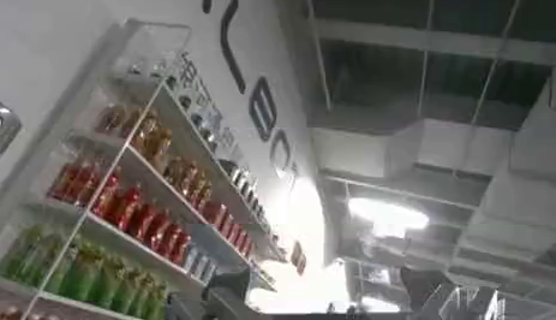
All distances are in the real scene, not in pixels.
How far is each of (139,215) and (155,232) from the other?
0.149 metres

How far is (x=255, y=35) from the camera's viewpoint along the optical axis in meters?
3.363

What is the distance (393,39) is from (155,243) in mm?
2902

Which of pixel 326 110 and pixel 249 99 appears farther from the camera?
pixel 326 110

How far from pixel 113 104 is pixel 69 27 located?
34.9 cm

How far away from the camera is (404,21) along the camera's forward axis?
3.673m

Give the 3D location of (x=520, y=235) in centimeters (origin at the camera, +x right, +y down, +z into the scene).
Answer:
(362.4, 111.3, 557.7)

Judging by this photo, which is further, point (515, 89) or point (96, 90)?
point (515, 89)

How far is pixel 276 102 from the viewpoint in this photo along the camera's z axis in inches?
160.71

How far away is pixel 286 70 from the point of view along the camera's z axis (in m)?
4.152

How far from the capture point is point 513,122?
444.4 centimetres

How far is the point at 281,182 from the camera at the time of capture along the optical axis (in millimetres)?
4745

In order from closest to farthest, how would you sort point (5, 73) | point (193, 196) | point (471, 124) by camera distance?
point (5, 73)
point (193, 196)
point (471, 124)

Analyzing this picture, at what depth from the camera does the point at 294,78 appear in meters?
4.431

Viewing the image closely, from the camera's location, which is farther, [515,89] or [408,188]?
[408,188]

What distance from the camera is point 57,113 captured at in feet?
5.773

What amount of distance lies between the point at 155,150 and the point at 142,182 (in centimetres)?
18.7

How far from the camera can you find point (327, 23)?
395.9cm

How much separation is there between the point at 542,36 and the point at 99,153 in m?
3.357

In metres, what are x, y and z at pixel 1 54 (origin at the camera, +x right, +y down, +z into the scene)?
(-0.977, -0.370, 1.512)

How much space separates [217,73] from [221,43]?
210 mm

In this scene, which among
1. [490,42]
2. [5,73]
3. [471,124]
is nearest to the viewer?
[5,73]

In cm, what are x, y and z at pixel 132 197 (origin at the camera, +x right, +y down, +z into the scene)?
(-66.6, 17.7, 188.8)
